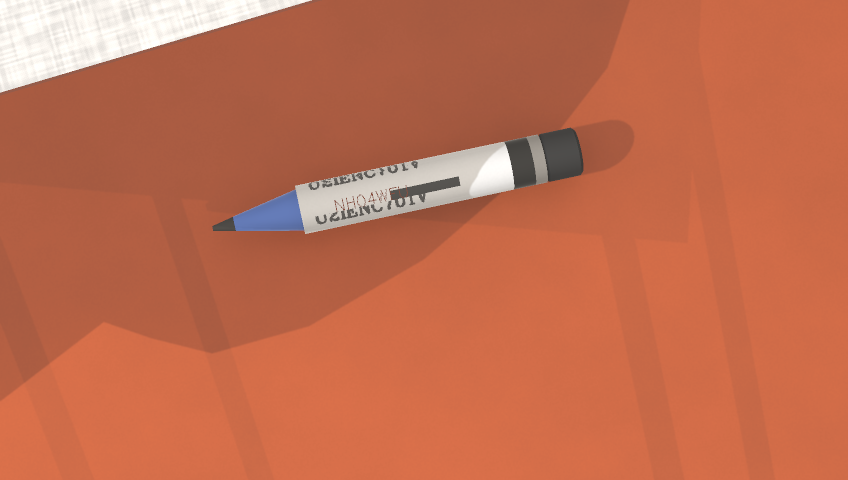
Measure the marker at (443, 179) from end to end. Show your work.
Real span ≈ 12.9 cm
Edge pixels: (213, 228), (580, 150)
Span in the image = √((580 − 213)² + (228 − 150)²) = 375 px
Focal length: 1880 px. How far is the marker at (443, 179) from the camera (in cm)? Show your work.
Depth = focal length × real span ÷ span in the image = 1880 × 12.9 ÷ 375 = 64.7 cm
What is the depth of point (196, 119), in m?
0.667
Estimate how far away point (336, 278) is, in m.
0.651
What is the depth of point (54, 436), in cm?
63.6
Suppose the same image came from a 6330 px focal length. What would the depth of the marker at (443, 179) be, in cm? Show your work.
Depth = focal length × real span ÷ span in the image = 6330 × 12.9 ÷ 375 = 217.8 cm
